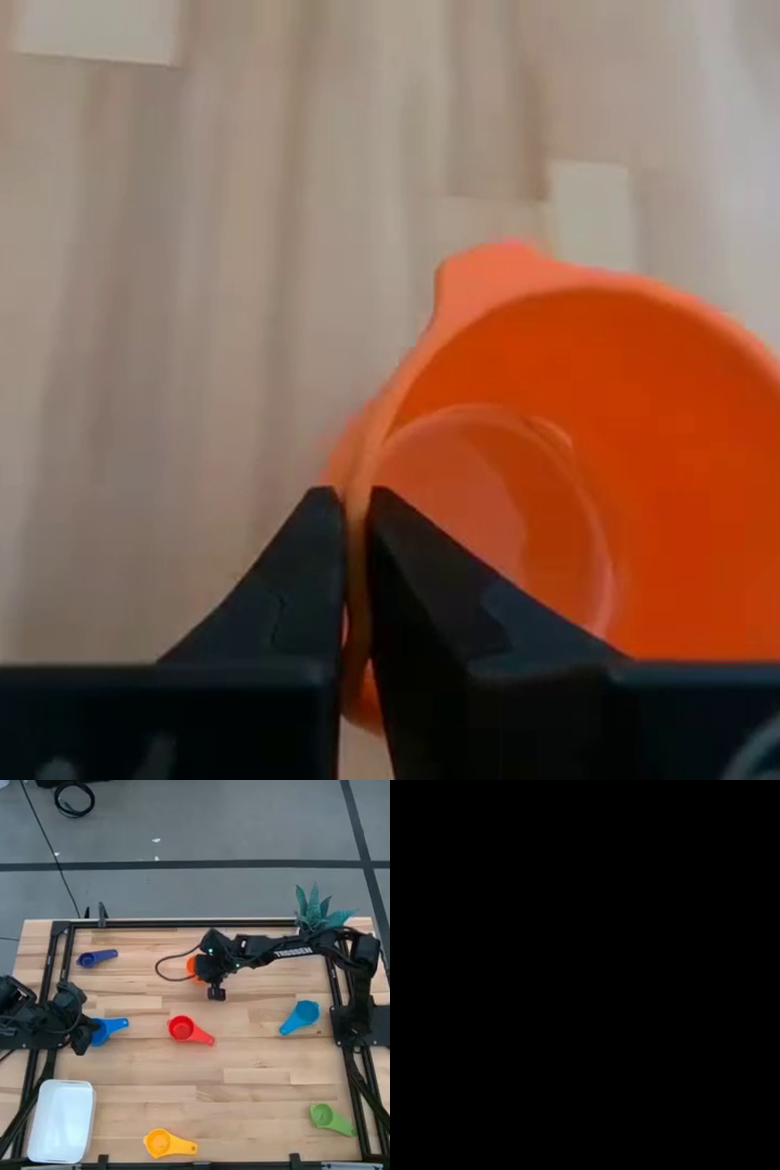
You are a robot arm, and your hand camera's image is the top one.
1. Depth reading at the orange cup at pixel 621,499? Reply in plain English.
Close to 14.8 cm.
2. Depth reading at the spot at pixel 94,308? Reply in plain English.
It's about 15.2 cm away.
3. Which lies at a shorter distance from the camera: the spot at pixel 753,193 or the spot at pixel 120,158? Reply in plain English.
The nearer one is the spot at pixel 120,158.
